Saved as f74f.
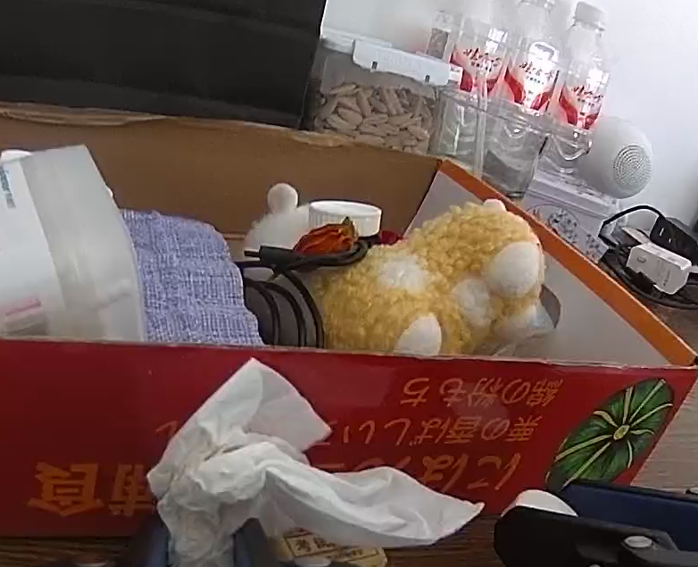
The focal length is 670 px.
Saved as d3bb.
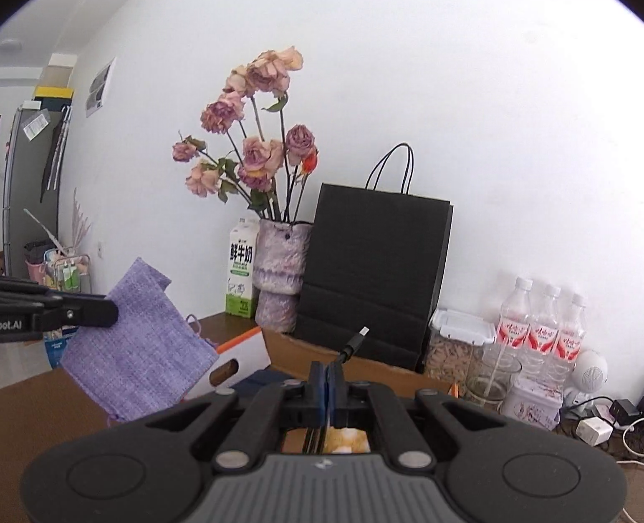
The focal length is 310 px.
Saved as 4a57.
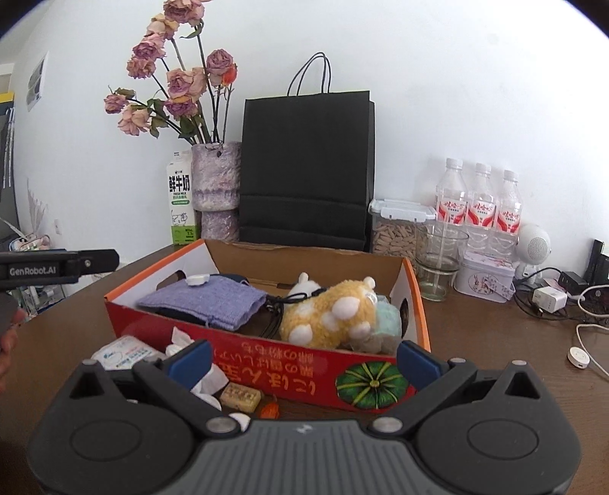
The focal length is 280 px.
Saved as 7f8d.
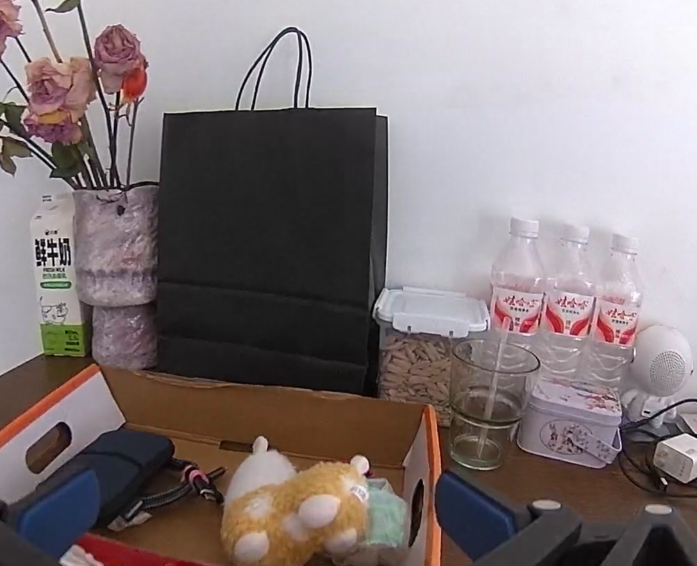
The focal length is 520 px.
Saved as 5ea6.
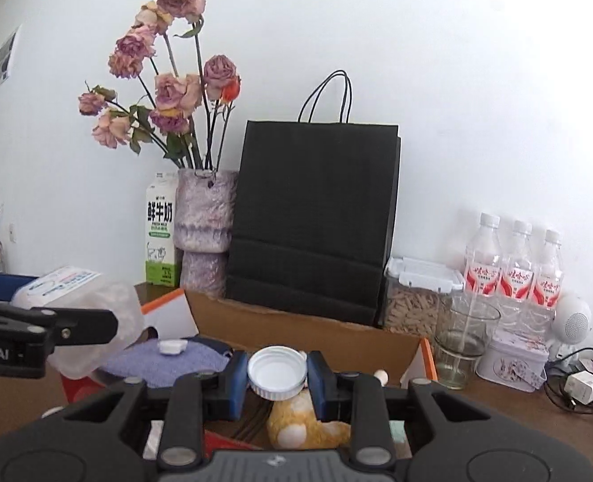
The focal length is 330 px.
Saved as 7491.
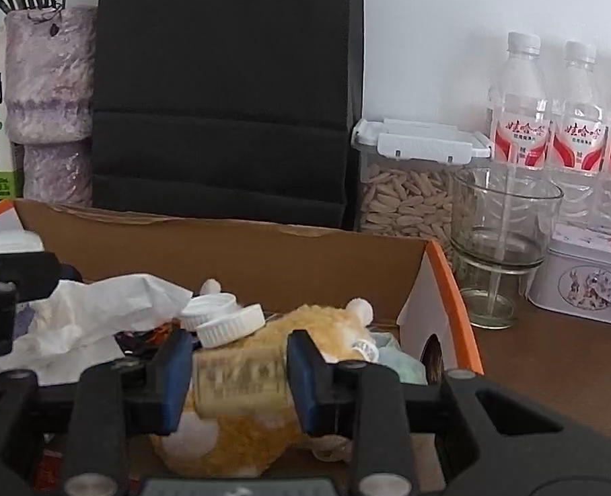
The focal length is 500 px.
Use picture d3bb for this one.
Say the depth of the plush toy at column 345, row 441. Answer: 0.281 m
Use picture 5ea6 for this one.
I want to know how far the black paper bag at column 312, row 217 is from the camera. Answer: 0.499 m
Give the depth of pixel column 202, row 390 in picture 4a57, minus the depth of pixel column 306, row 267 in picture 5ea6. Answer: -0.290 m
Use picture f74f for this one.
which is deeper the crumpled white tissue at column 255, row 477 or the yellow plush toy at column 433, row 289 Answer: The yellow plush toy
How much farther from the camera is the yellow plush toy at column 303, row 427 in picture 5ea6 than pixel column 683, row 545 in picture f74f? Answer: 0.053 m
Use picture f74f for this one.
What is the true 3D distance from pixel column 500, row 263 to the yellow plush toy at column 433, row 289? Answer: 0.028 m
